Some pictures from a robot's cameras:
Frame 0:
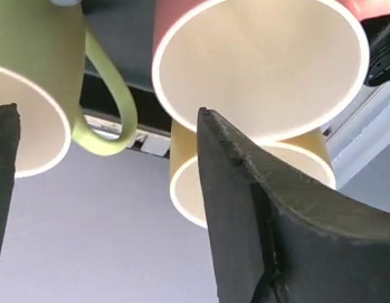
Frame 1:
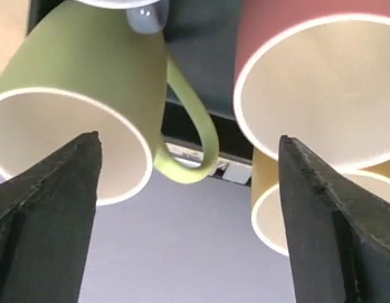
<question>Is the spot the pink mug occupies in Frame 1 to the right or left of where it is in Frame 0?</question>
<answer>Right.</answer>
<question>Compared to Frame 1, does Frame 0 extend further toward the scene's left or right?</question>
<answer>Right.</answer>
